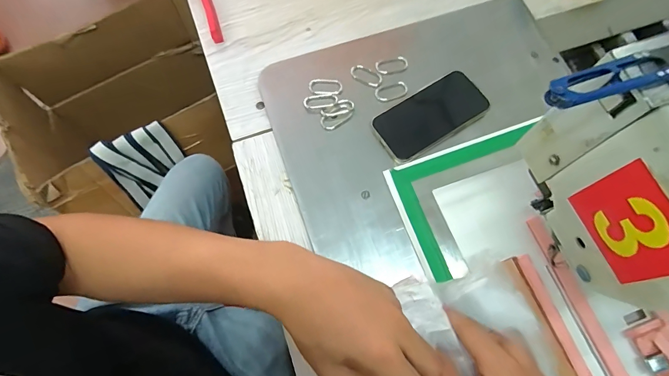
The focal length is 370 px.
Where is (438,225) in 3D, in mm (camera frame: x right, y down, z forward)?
(121, 43, 427)

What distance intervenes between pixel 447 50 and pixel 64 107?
1.100 metres

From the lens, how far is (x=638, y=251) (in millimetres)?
236

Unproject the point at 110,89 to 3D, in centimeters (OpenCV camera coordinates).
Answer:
(-67.6, -29.9, 111.0)

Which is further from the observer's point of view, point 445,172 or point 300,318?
point 445,172

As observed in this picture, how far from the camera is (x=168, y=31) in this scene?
1.049 metres

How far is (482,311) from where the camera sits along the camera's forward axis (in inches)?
13.63

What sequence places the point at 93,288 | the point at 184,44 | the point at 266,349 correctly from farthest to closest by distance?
1. the point at 184,44
2. the point at 266,349
3. the point at 93,288

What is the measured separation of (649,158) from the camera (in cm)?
21.6

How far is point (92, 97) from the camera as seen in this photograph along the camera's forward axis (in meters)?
1.096

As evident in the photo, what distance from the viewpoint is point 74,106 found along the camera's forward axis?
1.084 meters

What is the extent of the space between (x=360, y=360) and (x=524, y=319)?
0.619 ft

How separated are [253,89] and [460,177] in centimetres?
29.6

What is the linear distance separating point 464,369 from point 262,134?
347 millimetres

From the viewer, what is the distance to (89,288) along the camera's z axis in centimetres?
34.4

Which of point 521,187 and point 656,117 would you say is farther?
point 521,187

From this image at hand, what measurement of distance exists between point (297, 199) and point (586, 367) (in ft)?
1.153

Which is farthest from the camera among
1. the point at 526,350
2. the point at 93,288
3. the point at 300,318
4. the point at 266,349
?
the point at 266,349

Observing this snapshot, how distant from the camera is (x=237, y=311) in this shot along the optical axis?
1.727 feet

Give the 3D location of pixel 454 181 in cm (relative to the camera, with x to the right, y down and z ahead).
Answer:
(14.6, -0.8, 44.7)

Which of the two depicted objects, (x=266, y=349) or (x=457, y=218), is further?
(x=266, y=349)

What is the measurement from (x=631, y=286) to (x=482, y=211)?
0.615 feet

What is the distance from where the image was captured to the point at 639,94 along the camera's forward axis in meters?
0.211
